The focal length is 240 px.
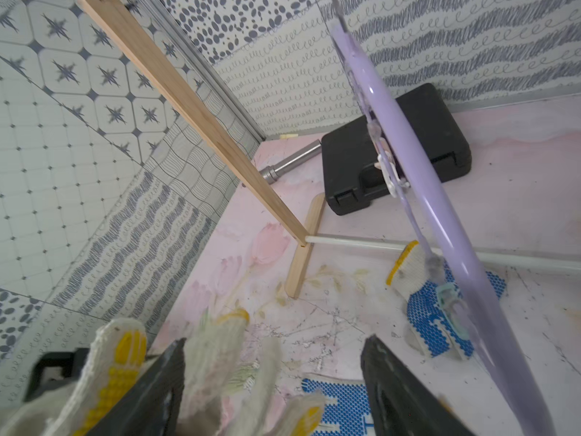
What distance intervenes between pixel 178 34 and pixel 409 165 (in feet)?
2.529

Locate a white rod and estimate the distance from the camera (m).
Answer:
(352, 243), 0.462 m

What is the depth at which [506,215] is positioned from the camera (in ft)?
1.197

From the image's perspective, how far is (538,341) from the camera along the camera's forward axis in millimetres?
292

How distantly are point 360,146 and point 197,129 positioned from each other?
32.2 centimetres

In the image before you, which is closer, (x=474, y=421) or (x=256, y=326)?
(x=474, y=421)

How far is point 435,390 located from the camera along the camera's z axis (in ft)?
1.026

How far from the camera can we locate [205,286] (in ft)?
2.082

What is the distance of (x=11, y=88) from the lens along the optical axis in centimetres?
42.1

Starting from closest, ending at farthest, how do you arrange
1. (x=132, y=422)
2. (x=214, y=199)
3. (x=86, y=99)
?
(x=132, y=422) → (x=86, y=99) → (x=214, y=199)

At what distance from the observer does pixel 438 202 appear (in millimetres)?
121

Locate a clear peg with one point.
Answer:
[449, 302]

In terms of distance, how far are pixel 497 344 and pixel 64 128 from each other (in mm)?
727

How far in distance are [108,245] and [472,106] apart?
2.767ft

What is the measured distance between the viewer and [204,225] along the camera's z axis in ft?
2.521

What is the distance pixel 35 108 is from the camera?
0.448 meters

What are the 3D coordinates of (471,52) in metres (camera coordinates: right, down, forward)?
(0.301, -0.259, 0.430)

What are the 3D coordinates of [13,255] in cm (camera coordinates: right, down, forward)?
(-56.0, 7.1, 44.8)

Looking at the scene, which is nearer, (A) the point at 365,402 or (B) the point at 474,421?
(B) the point at 474,421
